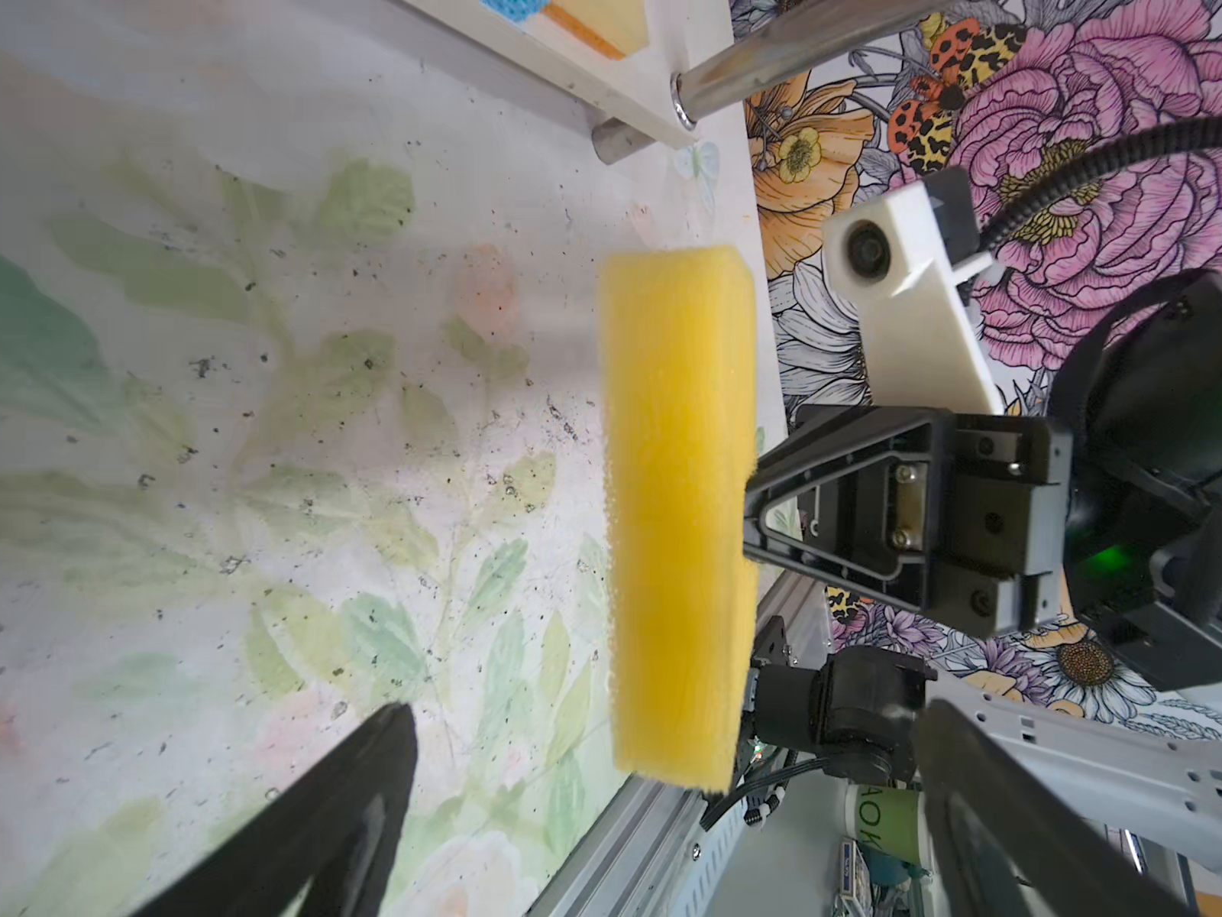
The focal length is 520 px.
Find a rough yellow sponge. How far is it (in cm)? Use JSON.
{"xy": [668, 603], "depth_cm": 12.8}
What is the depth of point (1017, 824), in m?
0.069
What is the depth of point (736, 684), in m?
0.139
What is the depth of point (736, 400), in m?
0.127
